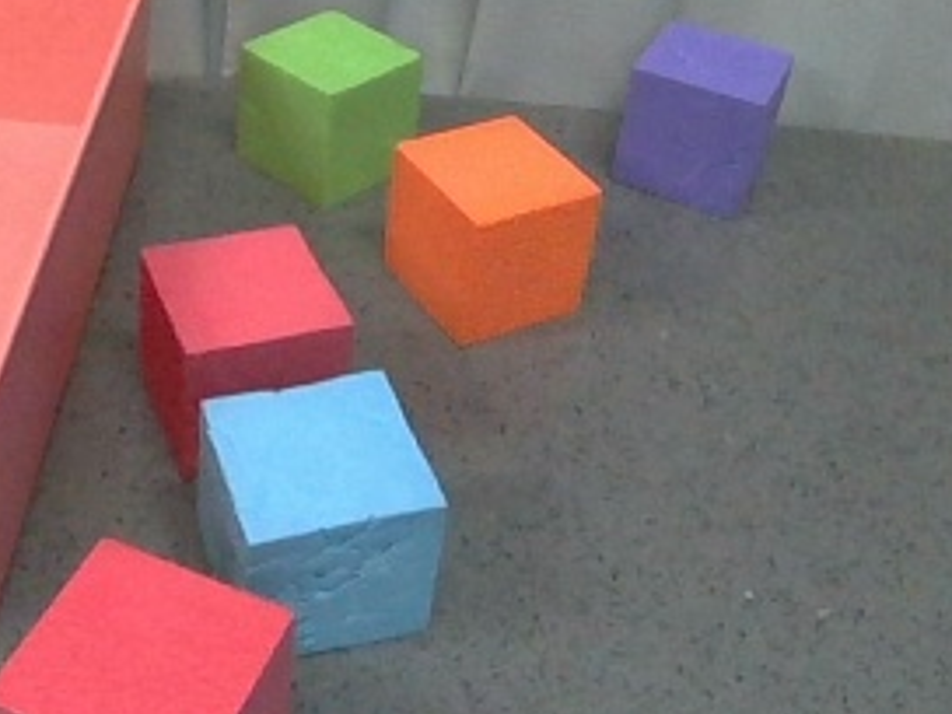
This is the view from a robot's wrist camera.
Were both items moved onto the same ray from the camera without changing their distances, which would be the occluder, the purple block located at 705,89 or the red block located at 138,712?
a. the purple block b. the red block
b. the red block
Quick one: tapping the purple block located at 705,89 to move it nearer the smooth blue block located at 316,484. left or right side, as seen in the image?
a. left b. right
b. right
Would a block dropped immediately to the image-left of the smooth blue block located at 316,484 crowd the space between the smooth blue block located at 316,484 and the red block located at 138,712?
a. yes b. no
a. yes
Reading across the image the way English is read, which one comes later, the purple block located at 705,89 or the red block located at 138,712?
a. the purple block b. the red block
a. the purple block
